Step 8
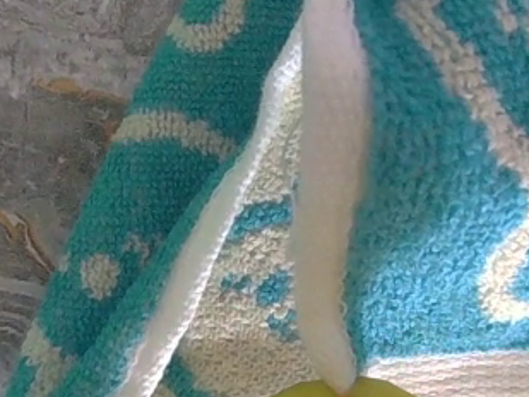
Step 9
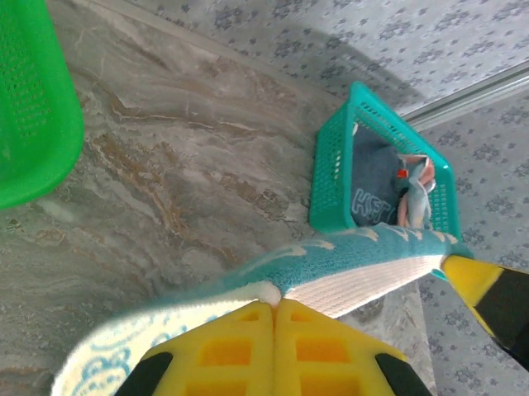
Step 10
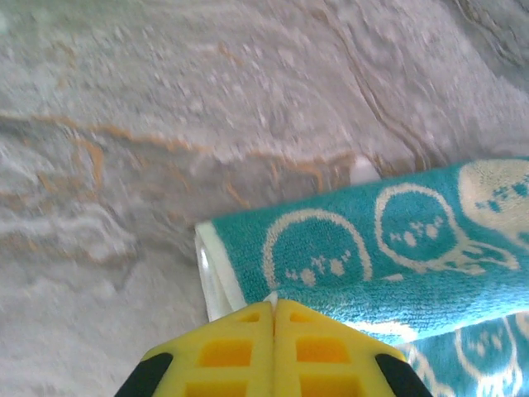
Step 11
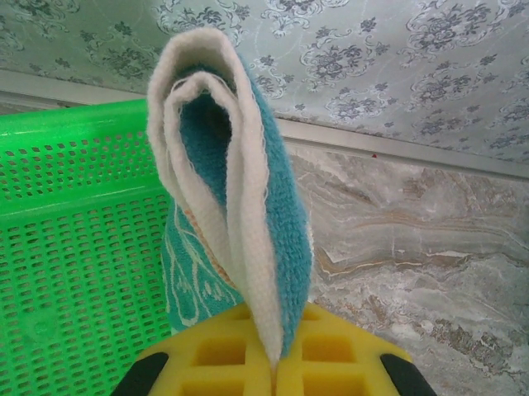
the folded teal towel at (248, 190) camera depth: 0.065 m
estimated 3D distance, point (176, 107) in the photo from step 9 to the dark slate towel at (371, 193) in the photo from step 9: 0.372 m
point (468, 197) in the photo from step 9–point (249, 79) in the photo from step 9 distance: 0.543 m
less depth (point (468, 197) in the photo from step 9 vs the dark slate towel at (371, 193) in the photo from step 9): The dark slate towel at (371, 193) in the photo from step 9
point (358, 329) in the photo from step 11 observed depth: 0.073 m
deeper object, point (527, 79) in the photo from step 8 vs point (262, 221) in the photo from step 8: Point (262, 221) in the photo from step 8
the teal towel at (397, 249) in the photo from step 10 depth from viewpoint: 0.152 m
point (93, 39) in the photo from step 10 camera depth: 0.137 m
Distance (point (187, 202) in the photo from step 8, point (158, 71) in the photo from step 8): 0.023 m
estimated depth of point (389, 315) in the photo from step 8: 0.090 m
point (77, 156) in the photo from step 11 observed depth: 0.229 m
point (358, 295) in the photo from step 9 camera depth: 0.113 m
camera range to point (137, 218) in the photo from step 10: 0.137 m
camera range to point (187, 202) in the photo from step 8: 0.111 m
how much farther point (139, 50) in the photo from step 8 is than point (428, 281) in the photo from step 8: 0.038 m
